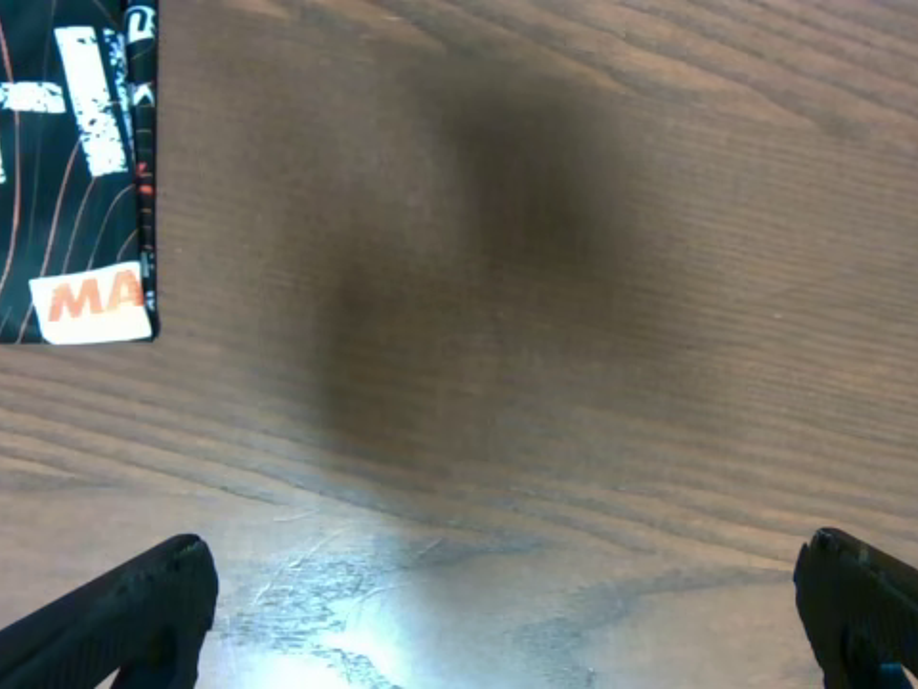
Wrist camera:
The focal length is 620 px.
If I wanted my jaws lined up with the orange-and-white tag, how far would I slide sideways? Reply in plain English. Answer: It comes to 137 millimetres left.
what's the forward distance to the orange-and-white tag from the fingertips along the gripper's pointing direction
Reply in plain English. Answer: Roughly 117 millimetres.
